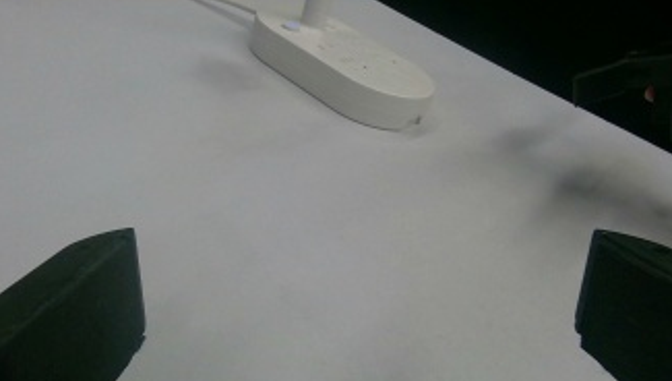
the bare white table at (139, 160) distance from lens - 9.5 inches
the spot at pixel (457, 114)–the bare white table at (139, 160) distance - 11.5 inches
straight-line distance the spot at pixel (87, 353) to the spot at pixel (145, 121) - 9.1 inches
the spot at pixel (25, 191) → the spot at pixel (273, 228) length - 4.6 inches
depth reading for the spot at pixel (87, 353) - 2.6 inches
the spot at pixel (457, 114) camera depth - 16.8 inches
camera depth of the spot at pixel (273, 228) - 9.2 inches
